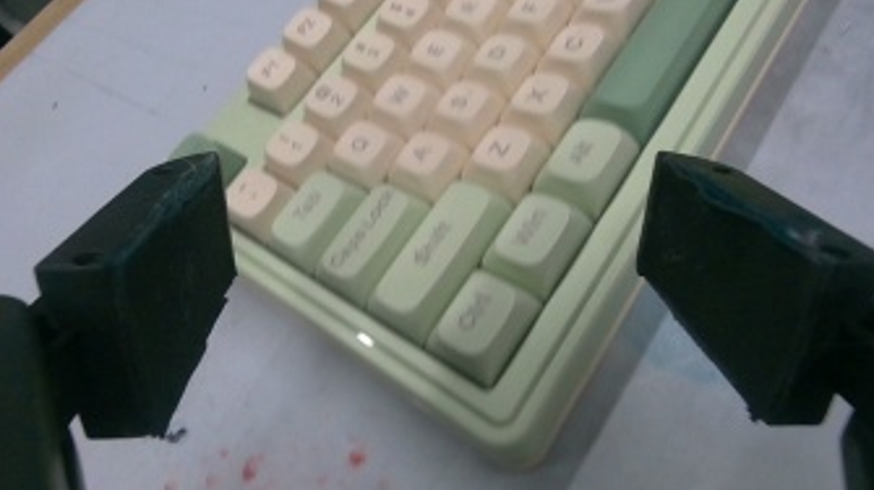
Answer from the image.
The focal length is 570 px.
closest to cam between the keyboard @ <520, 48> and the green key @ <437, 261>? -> the green key
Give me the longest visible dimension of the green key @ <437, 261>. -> 4 centimetres
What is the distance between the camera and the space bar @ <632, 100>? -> 14 centimetres
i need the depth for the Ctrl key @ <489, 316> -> 12 centimetres
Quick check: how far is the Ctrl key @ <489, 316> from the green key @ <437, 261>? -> 2 centimetres
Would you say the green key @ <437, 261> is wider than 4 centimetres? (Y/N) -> N
